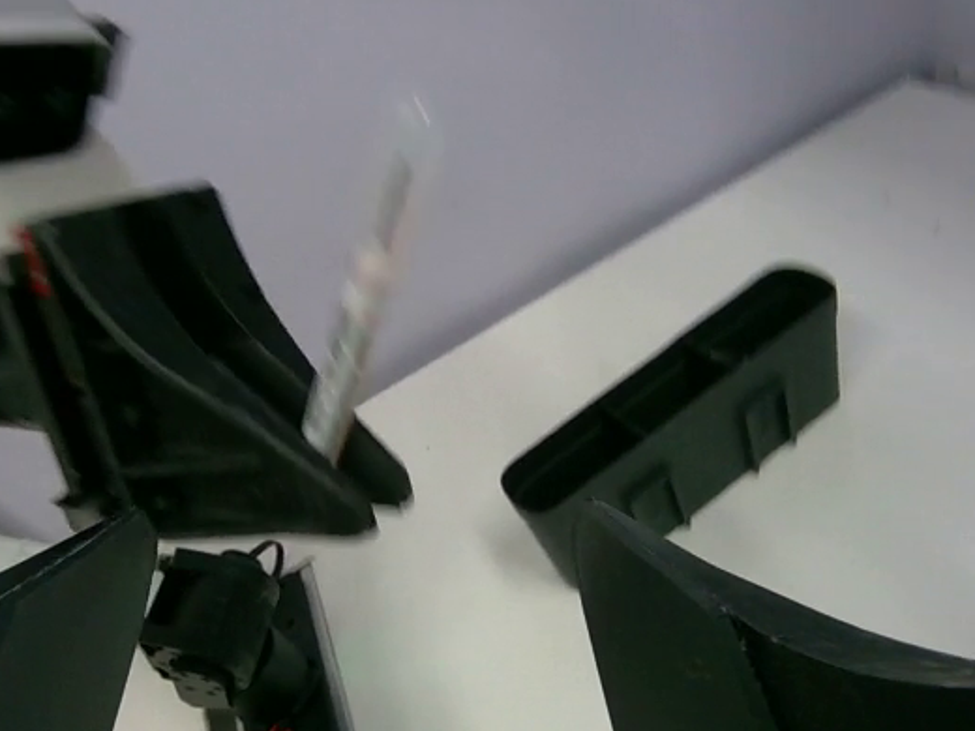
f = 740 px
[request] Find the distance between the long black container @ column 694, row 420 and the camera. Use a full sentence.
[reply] The camera is separated from the long black container by 44.1 centimeters.
